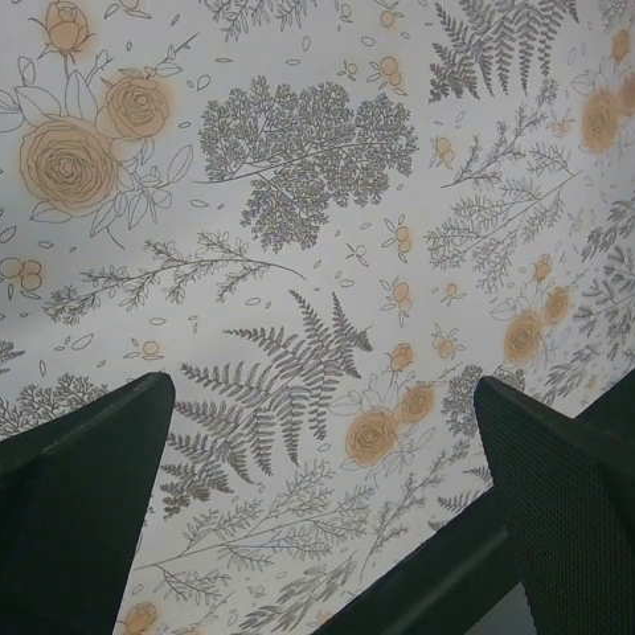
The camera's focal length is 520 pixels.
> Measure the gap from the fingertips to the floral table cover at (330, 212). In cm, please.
Approx. 16.6 cm.
